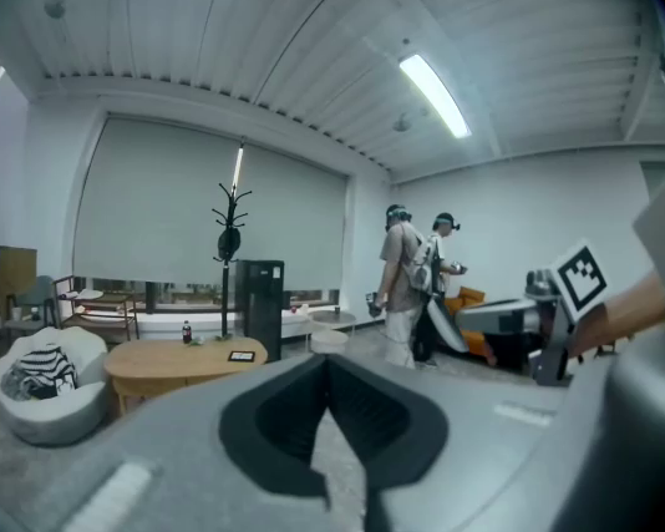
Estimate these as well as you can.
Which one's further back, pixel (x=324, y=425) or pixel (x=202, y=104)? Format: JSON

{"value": "pixel (x=202, y=104)"}

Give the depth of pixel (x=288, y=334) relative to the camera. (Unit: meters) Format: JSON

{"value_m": 2.18}

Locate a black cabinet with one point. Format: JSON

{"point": [260, 309]}

